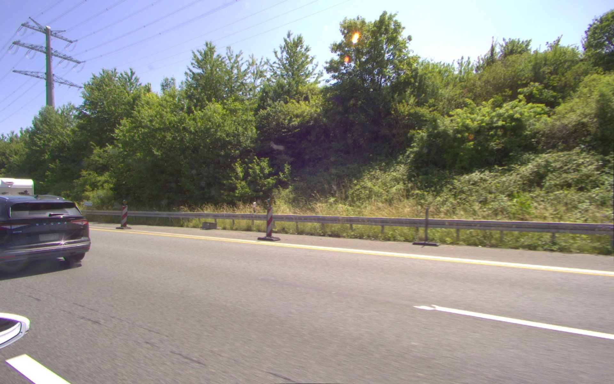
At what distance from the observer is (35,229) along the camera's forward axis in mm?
6256

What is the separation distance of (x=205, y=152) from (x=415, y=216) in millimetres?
14294

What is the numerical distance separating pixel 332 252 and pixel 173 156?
55.1 ft

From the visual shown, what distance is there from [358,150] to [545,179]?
35.4 feet

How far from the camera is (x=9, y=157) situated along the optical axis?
54.3m

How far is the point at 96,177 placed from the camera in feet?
96.8

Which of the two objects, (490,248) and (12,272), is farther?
(490,248)

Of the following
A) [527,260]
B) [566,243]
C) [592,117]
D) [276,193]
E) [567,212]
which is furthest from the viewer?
[276,193]

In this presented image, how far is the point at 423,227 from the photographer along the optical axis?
37.4 ft

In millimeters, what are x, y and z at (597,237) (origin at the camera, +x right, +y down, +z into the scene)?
(8604, 1138, 9304)

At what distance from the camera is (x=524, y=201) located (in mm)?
10848

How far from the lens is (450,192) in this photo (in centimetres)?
1407

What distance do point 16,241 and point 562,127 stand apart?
1925cm

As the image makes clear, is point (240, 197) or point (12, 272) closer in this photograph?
point (12, 272)

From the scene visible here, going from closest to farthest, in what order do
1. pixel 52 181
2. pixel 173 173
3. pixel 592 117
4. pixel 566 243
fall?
pixel 566 243 → pixel 592 117 → pixel 173 173 → pixel 52 181

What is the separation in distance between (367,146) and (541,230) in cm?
1280

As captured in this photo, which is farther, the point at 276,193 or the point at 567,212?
the point at 276,193

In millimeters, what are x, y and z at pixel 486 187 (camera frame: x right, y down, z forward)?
(7712, -430, 13481)

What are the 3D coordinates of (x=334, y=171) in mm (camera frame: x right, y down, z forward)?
(1635, -1545, 19349)

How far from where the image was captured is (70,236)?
6.78m

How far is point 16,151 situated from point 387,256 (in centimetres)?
7157

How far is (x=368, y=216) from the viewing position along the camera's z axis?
13.2m

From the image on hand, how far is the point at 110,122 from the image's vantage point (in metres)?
35.5
